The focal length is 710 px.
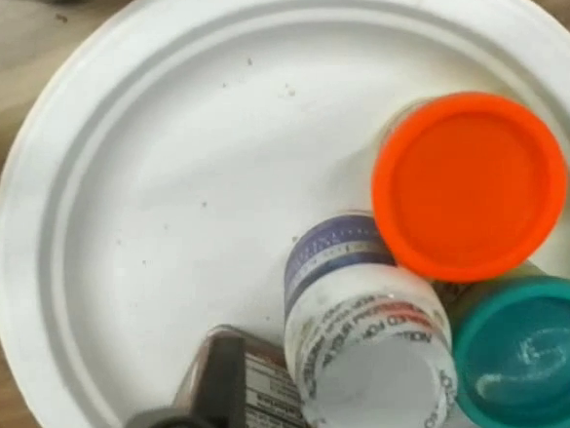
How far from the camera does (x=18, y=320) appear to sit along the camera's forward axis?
23.6cm

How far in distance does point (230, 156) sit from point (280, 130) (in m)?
0.02

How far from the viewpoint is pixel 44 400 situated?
0.798ft

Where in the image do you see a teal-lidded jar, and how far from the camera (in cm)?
(539, 358), 20.4 cm

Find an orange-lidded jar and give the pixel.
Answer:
(469,187)

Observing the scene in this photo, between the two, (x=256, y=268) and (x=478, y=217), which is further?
(x=256, y=268)

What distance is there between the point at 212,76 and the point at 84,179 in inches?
2.06

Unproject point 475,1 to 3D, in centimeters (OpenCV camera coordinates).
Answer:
(5.4, -6.1, 20.8)

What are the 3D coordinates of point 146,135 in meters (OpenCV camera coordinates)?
(-0.045, -0.025, 0.235)

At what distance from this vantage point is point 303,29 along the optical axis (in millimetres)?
220

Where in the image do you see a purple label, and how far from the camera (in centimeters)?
[373, 358], 16.9 centimeters

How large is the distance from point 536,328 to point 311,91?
101 millimetres

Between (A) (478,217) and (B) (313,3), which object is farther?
(B) (313,3)

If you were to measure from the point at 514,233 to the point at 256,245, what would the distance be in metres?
0.09

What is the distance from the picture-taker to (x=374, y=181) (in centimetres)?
18.8

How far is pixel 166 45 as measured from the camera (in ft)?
0.70

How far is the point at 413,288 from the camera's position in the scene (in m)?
0.18

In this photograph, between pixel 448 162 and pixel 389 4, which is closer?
pixel 448 162

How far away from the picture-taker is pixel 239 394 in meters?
0.13

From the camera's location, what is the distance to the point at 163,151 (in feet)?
0.78
